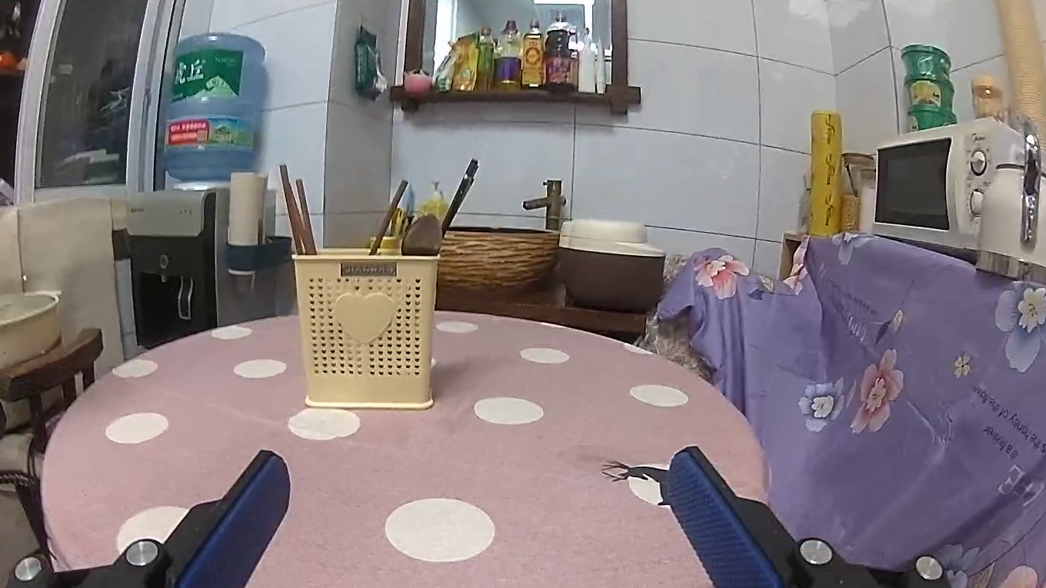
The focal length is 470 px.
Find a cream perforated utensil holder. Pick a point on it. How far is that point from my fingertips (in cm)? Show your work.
Where the fingertips would meet: pixel (482, 449), depth ≈ 12.9 cm
Cream perforated utensil holder: pixel (363, 309), depth ≈ 43.9 cm
Ahead = object depth − fingertip depth = 43.9 − 12.9 = 31.0 cm
Right of the fingertips ≈ -11.0 cm
Down from the fingertips ≈ -4.5 cm
Total distance = √(ahead² + right² + down²) = √(31.0² + (-11.0)² + (-4.5)²) = 33.2 cm
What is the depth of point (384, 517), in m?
0.295
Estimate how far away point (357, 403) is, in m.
0.465
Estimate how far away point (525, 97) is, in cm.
128.1
